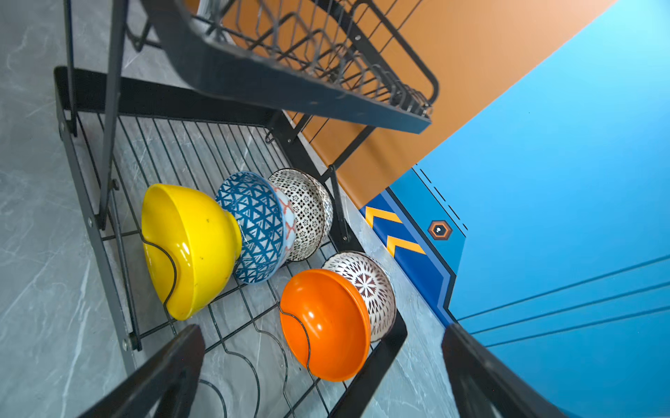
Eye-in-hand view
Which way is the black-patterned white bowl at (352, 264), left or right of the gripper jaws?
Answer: Right.
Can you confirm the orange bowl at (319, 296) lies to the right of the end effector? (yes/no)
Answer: No.
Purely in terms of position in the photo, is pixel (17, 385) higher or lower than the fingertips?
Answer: Lower.
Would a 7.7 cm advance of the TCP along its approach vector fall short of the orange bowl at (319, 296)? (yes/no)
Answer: Yes.
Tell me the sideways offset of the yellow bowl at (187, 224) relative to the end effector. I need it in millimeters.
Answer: Left 107 mm.
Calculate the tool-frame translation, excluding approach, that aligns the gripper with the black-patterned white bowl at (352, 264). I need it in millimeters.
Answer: Right 29 mm, then down 110 mm.
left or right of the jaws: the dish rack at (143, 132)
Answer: Left.
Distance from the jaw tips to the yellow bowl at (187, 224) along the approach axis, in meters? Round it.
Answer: Roughly 0.09 m.
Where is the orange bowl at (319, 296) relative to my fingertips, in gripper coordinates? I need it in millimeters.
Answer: Left 12 mm, then down 136 mm, then forward 148 mm.
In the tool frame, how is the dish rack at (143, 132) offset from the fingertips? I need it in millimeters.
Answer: Left 252 mm, then up 27 mm, then forward 258 mm.
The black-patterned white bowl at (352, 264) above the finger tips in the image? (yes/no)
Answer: Yes.
